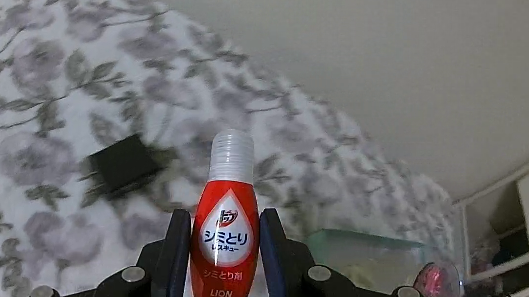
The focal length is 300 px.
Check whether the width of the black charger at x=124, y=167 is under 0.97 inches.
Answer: no
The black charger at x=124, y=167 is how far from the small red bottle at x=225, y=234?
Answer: 6.3 inches
